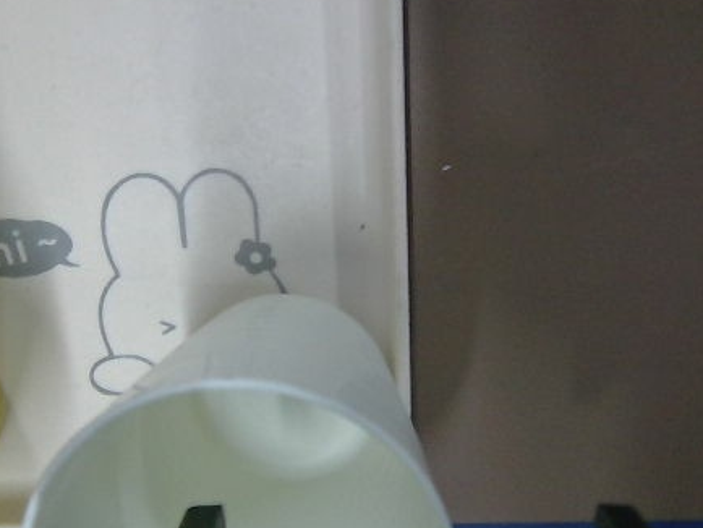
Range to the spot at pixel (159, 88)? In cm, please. 19.1 cm
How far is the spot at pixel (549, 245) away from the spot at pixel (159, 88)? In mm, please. 110 mm
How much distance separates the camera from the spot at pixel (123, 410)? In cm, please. 12.8 cm
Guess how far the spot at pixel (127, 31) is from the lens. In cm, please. 18.7 cm
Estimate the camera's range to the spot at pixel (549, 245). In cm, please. 20.1 cm
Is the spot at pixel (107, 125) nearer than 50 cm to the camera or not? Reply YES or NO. YES
